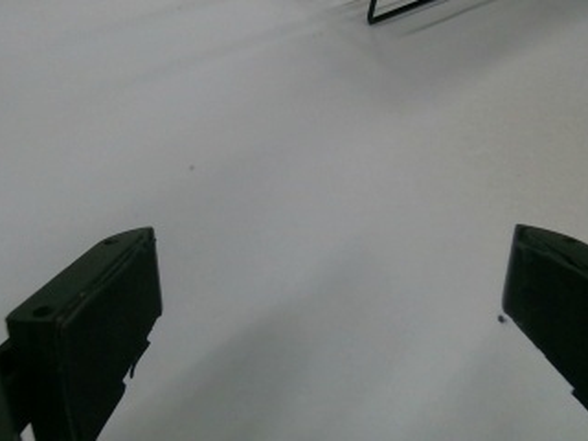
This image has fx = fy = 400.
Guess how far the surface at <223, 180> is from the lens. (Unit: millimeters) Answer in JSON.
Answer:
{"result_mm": 190}
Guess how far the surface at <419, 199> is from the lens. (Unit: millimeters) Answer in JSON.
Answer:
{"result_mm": 194}
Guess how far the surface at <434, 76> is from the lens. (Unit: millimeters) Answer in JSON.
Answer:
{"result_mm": 260}
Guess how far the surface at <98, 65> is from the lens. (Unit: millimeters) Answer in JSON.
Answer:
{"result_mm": 236}
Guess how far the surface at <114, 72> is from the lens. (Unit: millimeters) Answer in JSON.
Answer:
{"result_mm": 233}
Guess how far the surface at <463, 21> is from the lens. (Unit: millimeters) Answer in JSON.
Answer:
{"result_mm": 312}
